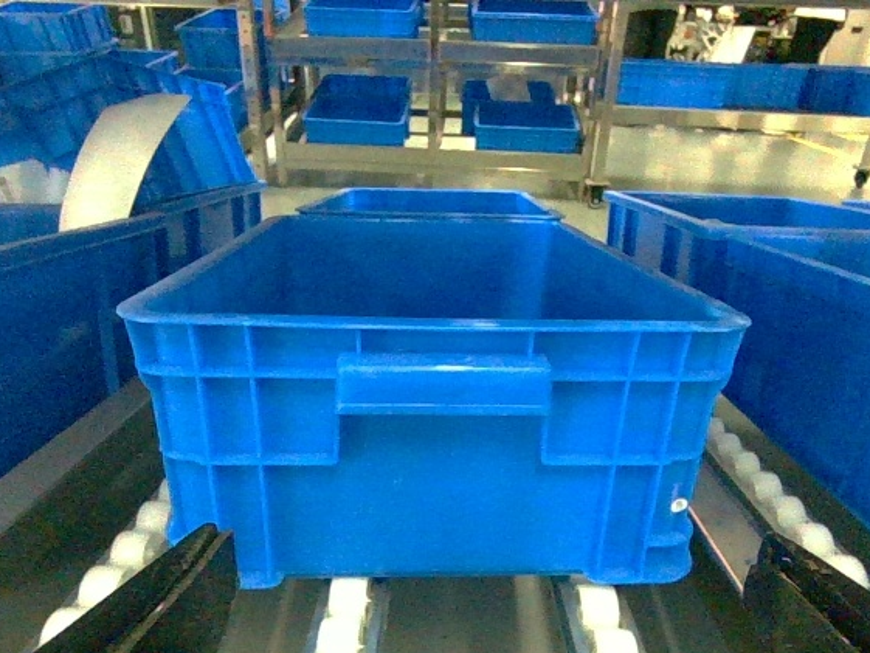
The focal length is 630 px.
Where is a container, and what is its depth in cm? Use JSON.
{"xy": [427, 396], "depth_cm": 29.8}
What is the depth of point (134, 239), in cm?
61.3
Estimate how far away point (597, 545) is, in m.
0.356
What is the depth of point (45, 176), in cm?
71.6
